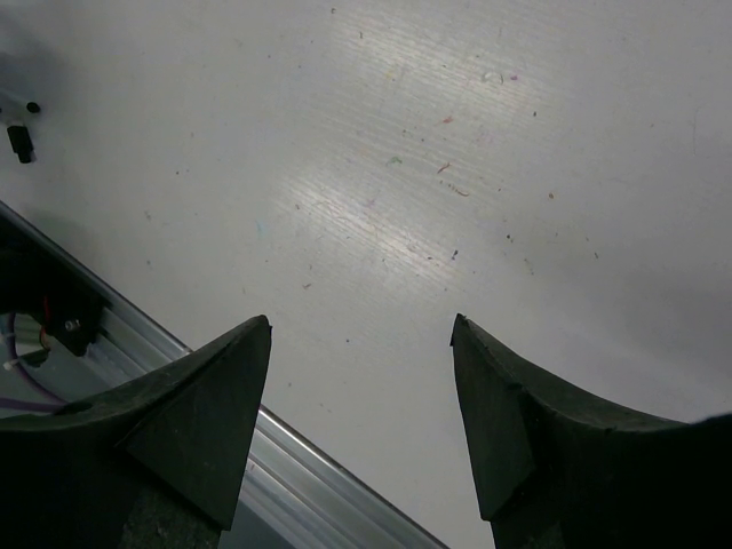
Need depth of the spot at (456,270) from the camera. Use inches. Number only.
10.8

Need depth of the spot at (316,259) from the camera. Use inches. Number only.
12.4

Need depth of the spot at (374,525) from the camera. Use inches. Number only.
13.0

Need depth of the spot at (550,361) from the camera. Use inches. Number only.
10.2

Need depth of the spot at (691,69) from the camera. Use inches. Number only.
8.3

